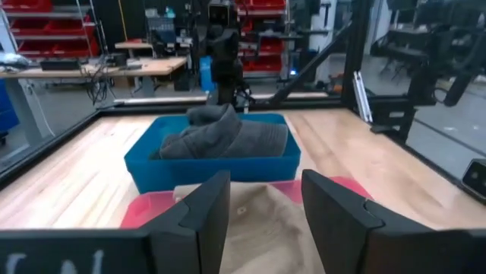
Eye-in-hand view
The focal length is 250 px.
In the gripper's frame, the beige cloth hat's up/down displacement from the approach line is 0.107m down.
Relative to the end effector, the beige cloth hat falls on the right.
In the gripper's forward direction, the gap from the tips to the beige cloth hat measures 0.074m.
